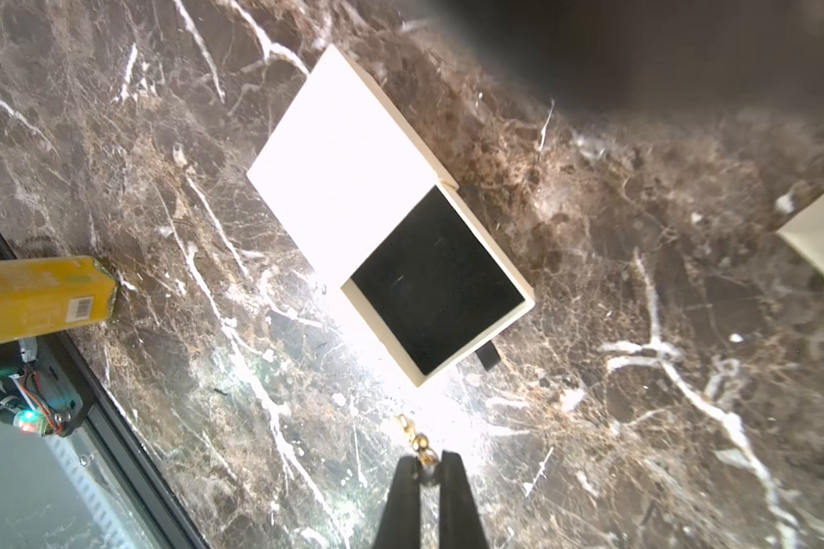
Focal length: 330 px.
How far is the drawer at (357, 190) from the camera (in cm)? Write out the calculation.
Real size ≈ 14.6 cm
Edges: (291, 103), (478, 348)
Size in pixels = √((478 - 291)² + (348 - 103)²) = 308 px
Distance = focal length · real size / size in pixels = 330 · 14.6 / 308 = 15.6 cm
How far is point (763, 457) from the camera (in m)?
0.153
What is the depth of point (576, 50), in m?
0.152
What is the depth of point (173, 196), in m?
0.245
